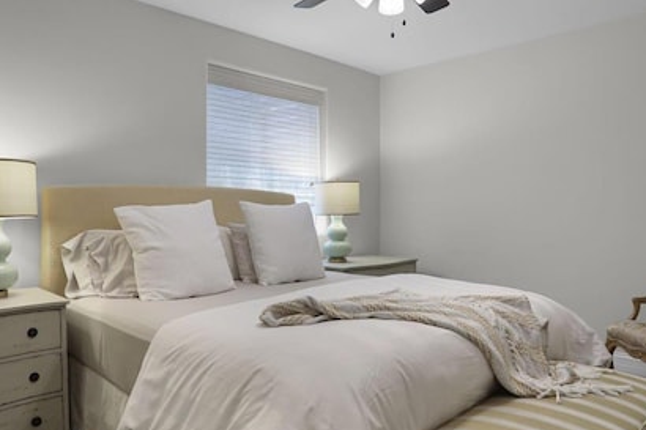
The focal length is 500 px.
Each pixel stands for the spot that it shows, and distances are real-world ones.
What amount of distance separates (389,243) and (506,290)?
263 centimetres

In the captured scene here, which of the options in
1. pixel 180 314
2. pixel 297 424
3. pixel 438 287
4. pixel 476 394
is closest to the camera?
pixel 297 424

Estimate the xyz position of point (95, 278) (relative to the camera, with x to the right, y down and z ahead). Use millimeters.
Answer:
(-1214, 335, 2597)

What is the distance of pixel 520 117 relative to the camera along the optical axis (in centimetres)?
426

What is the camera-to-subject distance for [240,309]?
205 cm

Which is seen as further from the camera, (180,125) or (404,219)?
(404,219)

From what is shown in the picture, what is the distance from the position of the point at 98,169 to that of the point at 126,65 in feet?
2.33

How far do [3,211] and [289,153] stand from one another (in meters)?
2.45

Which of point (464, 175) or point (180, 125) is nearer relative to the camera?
point (180, 125)

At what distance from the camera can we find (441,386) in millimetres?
1580

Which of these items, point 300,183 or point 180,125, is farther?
point 300,183

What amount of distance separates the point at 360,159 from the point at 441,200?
870mm

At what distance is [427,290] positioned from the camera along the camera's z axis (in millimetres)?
2527

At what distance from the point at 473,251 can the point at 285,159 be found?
1849 millimetres

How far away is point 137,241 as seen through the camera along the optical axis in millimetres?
2488

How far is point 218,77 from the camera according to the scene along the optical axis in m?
3.74

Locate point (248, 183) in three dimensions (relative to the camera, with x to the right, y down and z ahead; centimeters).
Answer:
(-61, -25, 400)

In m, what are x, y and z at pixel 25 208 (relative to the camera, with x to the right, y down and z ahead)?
(-1.45, -0.03, 2.35)

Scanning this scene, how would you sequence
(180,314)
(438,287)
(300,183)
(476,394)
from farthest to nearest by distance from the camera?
(300,183) → (438,287) → (180,314) → (476,394)

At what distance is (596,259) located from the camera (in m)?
3.93

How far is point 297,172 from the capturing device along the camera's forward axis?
14.5 feet

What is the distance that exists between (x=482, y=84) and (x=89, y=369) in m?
3.78

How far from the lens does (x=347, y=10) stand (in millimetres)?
3445
